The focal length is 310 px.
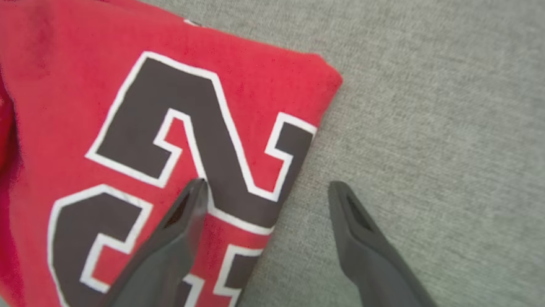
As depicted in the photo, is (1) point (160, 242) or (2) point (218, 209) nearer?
(1) point (160, 242)

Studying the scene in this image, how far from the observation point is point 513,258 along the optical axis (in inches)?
3.94

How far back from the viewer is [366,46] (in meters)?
0.120

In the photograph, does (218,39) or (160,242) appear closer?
(160,242)

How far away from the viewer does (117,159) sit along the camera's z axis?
10.1cm

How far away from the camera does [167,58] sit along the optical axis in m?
0.108

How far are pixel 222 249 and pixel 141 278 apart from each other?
3.5 centimetres

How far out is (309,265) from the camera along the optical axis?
0.115m

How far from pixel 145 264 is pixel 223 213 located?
0.034 meters

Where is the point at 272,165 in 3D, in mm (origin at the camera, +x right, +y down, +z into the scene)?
(0, 4, 102)

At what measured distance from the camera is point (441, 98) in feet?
0.365

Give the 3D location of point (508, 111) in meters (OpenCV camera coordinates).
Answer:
(0.080, -0.014, 0.106)

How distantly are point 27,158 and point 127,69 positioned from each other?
5.0cm

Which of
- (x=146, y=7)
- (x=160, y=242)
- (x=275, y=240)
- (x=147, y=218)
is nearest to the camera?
(x=160, y=242)

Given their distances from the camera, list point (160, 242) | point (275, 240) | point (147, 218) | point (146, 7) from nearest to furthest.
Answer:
point (160, 242)
point (147, 218)
point (275, 240)
point (146, 7)

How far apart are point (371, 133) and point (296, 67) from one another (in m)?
0.037

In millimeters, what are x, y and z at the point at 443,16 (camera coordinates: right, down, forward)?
(63, -51, 115)

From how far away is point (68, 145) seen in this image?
0.340 feet

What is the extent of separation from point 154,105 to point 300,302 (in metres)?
0.090

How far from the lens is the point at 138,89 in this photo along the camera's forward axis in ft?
0.348

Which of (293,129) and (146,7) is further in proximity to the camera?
(146,7)

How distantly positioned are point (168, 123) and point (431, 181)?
9.3cm

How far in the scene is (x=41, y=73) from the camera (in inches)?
4.33
